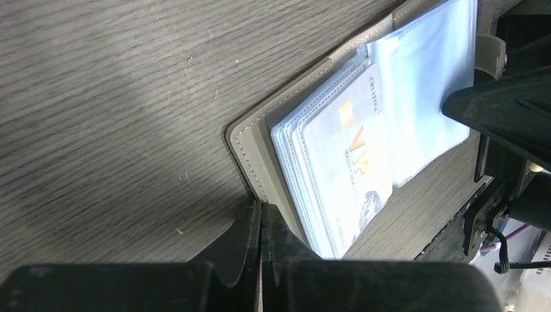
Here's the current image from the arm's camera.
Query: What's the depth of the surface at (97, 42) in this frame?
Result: 9.3 centimetres
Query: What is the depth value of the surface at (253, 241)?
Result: 9.6 centimetres
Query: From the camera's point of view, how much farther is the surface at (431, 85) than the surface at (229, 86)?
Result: 6.6 centimetres
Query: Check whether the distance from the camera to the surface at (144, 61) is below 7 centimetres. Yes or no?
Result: no
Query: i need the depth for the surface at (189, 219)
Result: 13.1 centimetres
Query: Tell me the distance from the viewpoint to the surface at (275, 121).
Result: 13.9 centimetres
